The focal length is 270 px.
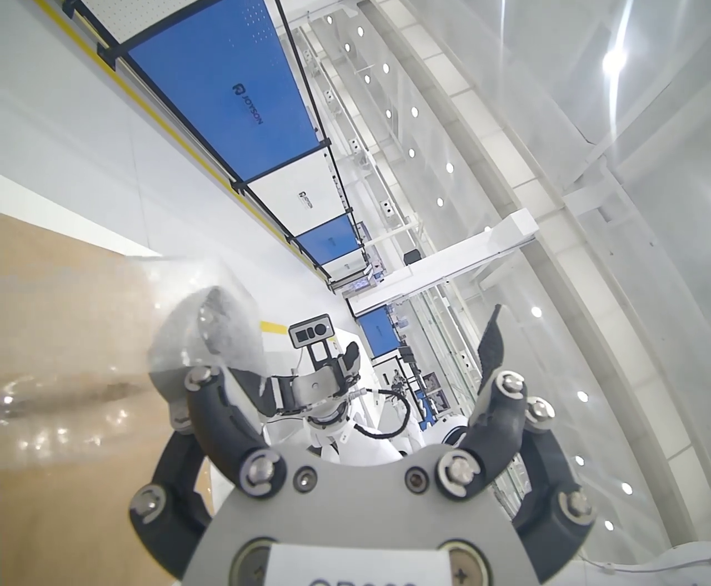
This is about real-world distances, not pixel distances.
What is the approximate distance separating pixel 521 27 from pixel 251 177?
6736 millimetres

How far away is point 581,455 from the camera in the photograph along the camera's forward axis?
6.569 metres

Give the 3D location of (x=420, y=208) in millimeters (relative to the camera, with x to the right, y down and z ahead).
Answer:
(1832, -2627, 8261)

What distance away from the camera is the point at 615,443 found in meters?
6.150

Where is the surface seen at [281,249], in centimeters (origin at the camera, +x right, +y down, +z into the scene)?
(-108.4, -58.7, 359.0)

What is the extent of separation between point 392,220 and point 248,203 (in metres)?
5.555

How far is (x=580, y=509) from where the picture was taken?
0.203 feet

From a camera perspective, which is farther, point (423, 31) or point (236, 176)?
point (423, 31)

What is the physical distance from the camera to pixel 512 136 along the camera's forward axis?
6468 mm

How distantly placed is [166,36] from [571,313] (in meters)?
8.689

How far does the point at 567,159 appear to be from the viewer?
5.769 meters

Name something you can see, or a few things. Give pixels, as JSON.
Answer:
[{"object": "whitish translucent film", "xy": [195, 276]}]

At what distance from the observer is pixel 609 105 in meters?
4.565

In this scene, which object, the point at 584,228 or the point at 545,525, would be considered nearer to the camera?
the point at 545,525

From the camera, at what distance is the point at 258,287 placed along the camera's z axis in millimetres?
2377

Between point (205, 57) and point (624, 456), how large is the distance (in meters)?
10.336

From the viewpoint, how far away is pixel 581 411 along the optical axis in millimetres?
6725

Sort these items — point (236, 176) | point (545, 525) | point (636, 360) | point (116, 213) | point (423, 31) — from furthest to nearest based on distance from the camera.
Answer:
point (423, 31), point (636, 360), point (236, 176), point (116, 213), point (545, 525)
